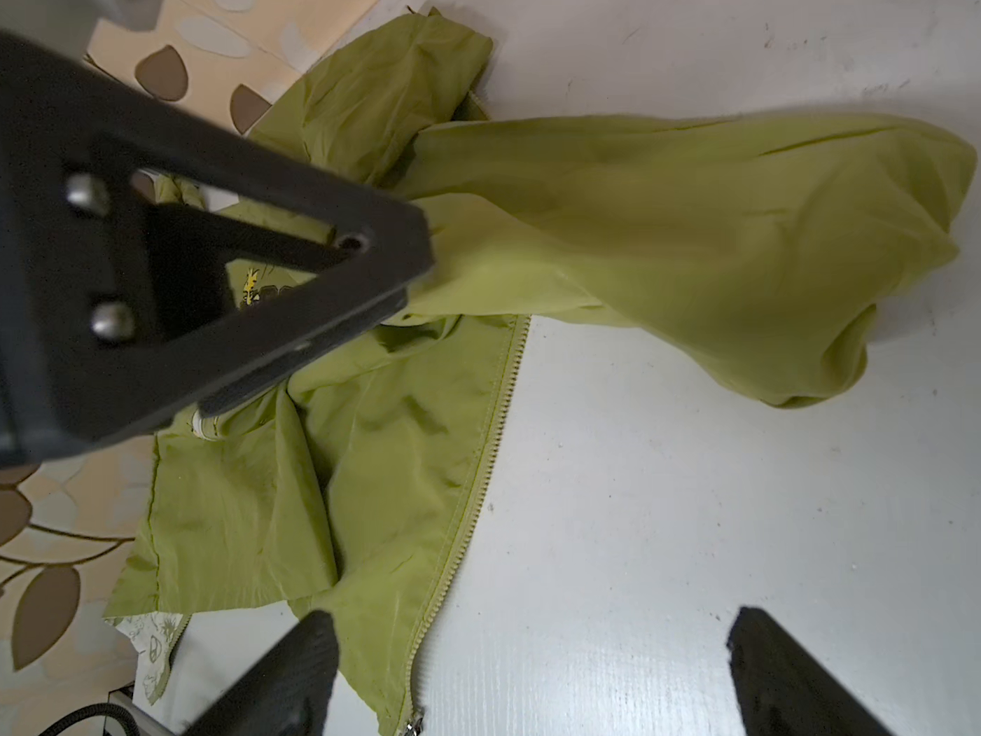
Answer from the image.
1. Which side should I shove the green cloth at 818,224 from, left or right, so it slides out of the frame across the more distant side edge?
right
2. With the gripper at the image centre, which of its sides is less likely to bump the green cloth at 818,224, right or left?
left
